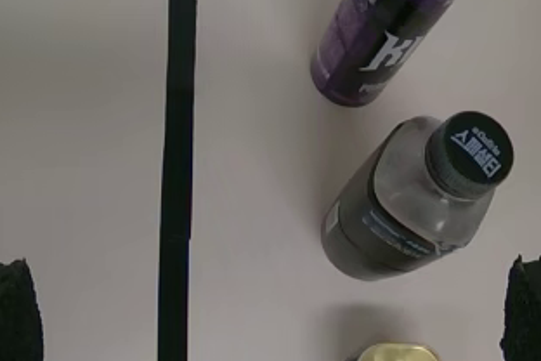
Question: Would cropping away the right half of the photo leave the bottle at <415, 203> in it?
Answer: no

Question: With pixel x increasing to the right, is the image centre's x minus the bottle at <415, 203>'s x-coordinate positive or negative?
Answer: negative

